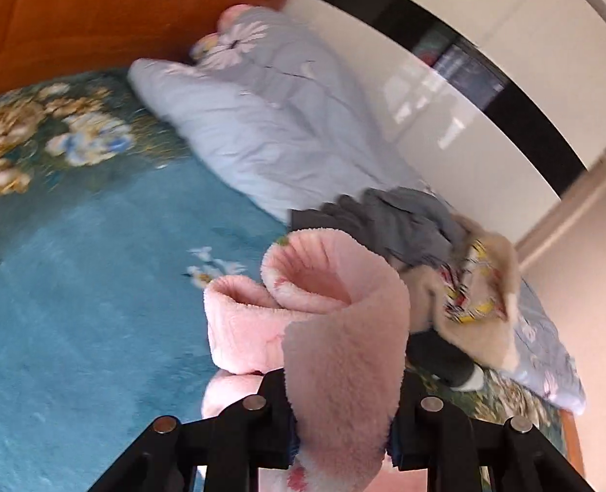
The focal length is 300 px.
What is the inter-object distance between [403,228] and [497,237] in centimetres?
19.6

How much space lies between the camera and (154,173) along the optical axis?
506 millimetres

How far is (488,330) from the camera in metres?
0.438

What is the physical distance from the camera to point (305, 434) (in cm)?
7.2

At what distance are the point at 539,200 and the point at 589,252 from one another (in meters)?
1.327

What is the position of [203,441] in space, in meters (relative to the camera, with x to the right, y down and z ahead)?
(-0.029, 0.051, 0.065)

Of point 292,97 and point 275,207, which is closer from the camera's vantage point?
point 275,207

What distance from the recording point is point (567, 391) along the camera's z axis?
61.2 centimetres

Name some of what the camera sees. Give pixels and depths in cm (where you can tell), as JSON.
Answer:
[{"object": "pale blue quilt", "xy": [275, 120], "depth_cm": 62.2}, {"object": "pink fleece garment", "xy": [334, 339]}, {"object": "glossy white wardrobe", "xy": [480, 61], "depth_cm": 121.2}]

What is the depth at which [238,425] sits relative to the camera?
65 mm

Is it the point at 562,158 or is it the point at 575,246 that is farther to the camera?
the point at 575,246

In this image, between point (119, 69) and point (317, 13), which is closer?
point (119, 69)

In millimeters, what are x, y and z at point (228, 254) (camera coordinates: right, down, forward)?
(-119, 13, 469)

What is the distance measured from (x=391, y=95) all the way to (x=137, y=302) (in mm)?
1644

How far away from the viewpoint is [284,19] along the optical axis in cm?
89.6

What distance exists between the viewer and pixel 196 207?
50.5 centimetres

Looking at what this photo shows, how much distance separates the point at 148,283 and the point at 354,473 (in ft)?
1.182

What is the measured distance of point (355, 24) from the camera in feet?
4.400
